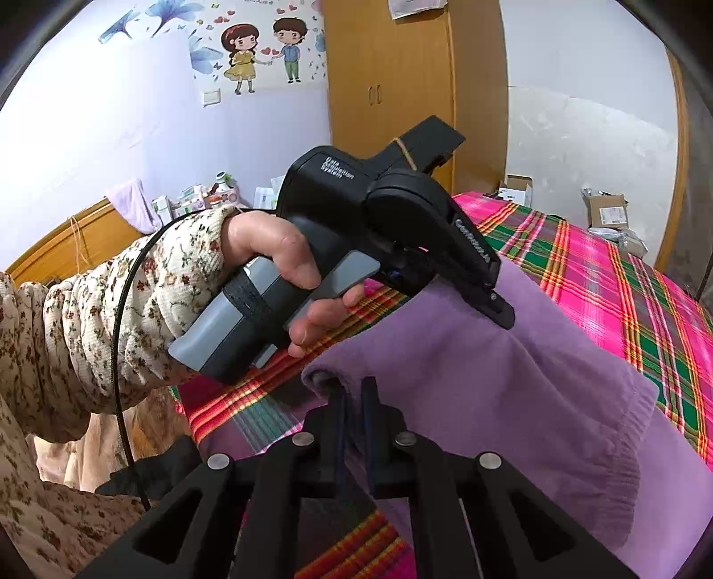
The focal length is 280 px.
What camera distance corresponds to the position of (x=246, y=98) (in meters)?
0.98

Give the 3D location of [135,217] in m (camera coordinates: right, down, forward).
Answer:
(-0.941, -0.408, 0.848)

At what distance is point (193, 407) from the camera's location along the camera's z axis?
0.19 metres

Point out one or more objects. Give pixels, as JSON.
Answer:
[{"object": "lilac knit sweater", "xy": [513, 379]}, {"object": "floral sleeve", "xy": [108, 319]}]

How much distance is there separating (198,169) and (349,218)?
52.36 inches

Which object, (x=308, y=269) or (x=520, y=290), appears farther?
(x=520, y=290)

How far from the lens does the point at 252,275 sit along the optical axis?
134 millimetres

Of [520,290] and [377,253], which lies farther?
[520,290]

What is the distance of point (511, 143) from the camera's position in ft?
3.51

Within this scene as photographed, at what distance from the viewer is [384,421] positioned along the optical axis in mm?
84

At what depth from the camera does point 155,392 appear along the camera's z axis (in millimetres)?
462

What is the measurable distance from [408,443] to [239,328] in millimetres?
105

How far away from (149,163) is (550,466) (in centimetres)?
149.5

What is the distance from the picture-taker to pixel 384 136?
3.518ft

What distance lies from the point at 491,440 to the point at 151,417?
0.60 metres

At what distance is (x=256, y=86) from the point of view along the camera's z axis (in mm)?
965

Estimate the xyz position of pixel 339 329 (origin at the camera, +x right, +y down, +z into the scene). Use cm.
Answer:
(-1.3, 1.7, 25.2)

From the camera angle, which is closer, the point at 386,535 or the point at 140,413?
the point at 386,535
